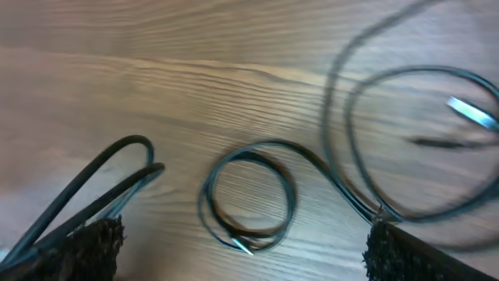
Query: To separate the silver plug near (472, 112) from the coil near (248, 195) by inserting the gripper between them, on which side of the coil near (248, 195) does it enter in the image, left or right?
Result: Right
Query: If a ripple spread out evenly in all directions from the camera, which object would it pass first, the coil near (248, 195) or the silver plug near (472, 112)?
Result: The silver plug
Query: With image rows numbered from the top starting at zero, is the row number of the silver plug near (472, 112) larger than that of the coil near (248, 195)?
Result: No
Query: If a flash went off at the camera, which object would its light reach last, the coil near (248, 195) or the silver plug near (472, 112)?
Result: The coil
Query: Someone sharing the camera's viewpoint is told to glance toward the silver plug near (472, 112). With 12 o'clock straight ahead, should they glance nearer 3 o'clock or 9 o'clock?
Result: 3 o'clock
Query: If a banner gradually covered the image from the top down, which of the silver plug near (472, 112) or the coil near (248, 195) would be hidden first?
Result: The silver plug
